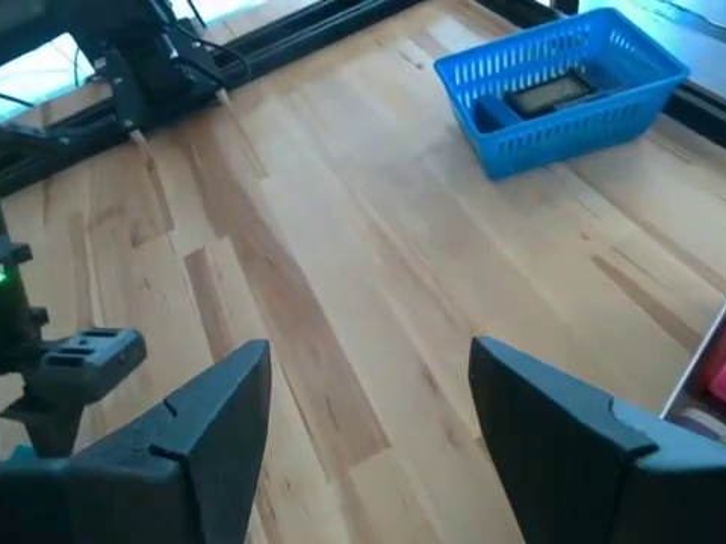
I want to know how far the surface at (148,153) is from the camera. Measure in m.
0.527
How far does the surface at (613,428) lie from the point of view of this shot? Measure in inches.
2.6
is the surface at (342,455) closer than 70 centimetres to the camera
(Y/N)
Y
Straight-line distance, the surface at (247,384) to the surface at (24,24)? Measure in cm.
91.2
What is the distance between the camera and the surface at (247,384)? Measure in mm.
82
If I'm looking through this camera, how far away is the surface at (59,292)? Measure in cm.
42.7
